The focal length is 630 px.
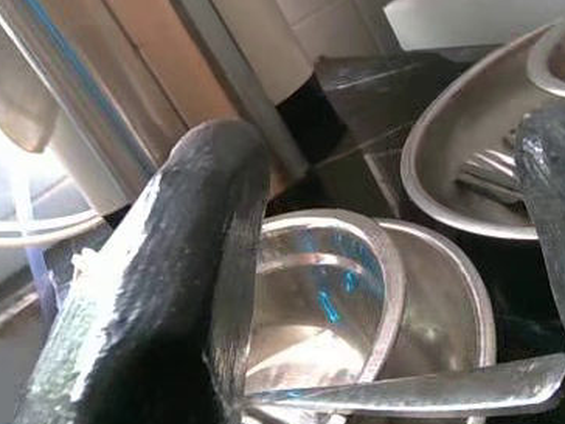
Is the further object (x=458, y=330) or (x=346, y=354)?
(x=346, y=354)

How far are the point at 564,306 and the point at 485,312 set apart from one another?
93 millimetres

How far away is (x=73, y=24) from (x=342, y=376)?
24.3cm

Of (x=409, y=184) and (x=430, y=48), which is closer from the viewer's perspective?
(x=409, y=184)

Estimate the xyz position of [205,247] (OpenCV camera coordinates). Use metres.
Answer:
(-0.008, 0.004, 0.064)

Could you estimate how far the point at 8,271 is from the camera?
572mm

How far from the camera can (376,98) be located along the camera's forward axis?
459 millimetres

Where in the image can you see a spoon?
(421, 390)

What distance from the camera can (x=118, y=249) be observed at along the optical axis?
2.61 inches

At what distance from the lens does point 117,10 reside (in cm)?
33.0

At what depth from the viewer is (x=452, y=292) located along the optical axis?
0.188 meters

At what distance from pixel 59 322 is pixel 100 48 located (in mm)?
303

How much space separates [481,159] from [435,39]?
0.969 feet

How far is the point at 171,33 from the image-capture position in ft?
1.116

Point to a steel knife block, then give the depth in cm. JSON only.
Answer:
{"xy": [112, 41], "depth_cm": 33.6}

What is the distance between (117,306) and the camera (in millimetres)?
60

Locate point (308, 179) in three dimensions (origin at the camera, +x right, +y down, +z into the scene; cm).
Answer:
(1.7, -2.2, 39.5)

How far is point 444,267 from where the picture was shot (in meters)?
0.196

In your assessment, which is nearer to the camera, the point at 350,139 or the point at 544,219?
the point at 544,219
